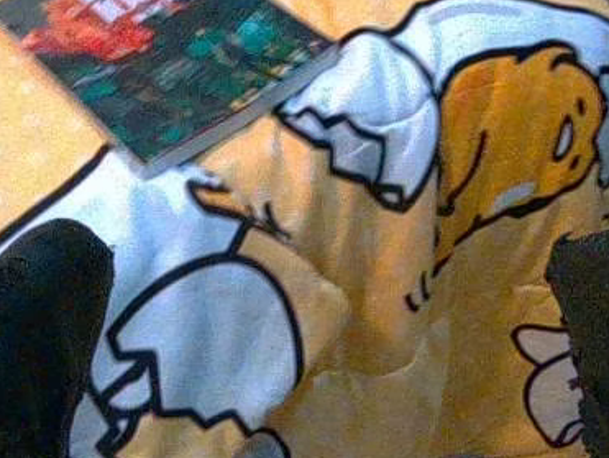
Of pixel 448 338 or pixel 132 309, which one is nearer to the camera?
pixel 132 309

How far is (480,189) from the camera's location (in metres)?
0.430

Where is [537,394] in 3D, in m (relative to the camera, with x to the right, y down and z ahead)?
(0.188, 0.135, 0.563)

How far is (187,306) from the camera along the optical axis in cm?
33.8

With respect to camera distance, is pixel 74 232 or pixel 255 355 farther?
pixel 255 355

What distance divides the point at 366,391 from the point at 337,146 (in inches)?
6.62

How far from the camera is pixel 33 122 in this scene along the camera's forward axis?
35.3 cm

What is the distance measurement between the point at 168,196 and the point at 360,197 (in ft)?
0.368

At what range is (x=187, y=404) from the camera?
1.140 ft

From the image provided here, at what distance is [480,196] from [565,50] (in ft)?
0.365

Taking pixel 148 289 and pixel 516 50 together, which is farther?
pixel 516 50

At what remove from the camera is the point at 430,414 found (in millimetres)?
500

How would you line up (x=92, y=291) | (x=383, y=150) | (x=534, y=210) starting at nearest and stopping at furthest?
(x=92, y=291)
(x=383, y=150)
(x=534, y=210)

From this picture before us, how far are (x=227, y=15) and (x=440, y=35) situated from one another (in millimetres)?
131

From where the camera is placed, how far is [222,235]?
13.37 inches

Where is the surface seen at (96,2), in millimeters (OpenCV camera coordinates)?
(-135, -146, 426)

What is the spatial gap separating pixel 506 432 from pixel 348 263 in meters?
0.290

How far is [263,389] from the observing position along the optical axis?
0.364m

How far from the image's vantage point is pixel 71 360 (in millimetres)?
81

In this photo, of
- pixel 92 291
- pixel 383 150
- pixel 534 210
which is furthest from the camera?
pixel 534 210

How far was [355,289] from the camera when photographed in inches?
15.87

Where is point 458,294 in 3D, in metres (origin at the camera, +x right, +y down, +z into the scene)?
(0.105, 0.045, 0.473)

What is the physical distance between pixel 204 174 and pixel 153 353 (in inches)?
3.67
